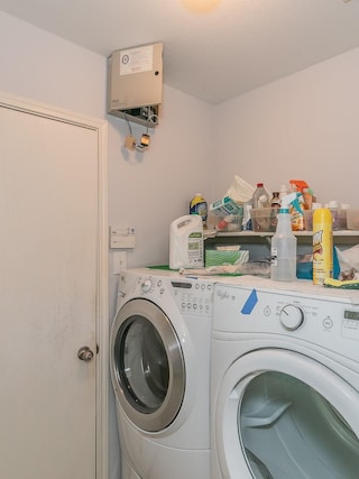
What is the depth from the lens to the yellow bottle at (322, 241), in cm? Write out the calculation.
Edges: (323, 207), (322, 285)
Real size parallel to the image plane ≈ 26.8 cm
Apparent size = √((323 - 322)² + (285 - 207)²) = 78 px
Focal length ≈ 330 px
Distance from the camera = focal length · real size / apparent size = 330 · 26.8 / 78 = 113.4 cm
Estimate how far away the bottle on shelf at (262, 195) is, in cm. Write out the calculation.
Edges: (259, 182), (259, 208)
Real size parallel to the image plane ≈ 14.3 cm
Apparent size = 208 - 182 = 26 px
Distance from the camera = focal length · real size / apparent size = 330 · 14.3 / 26 = 181.5 cm
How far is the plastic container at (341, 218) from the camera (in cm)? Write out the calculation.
Edges: (340, 203), (340, 230)
Real size parallel to the image plane ≈ 11.7 cm
Apparent size = 230 - 203 = 27 px
Distance from the camera = focal length · real size / apparent size = 330 · 11.7 / 27 = 143.0 cm
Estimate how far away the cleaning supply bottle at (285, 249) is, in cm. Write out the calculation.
Edges: (284, 208), (283, 281)
Real size parallel to the image plane ≈ 28.0 cm
Apparent size = √((284 - 283)² + (281 - 208)²) = 73 px
Distance from the camera = focal length · real size / apparent size = 330 · 28.0 / 73 = 126.6 cm
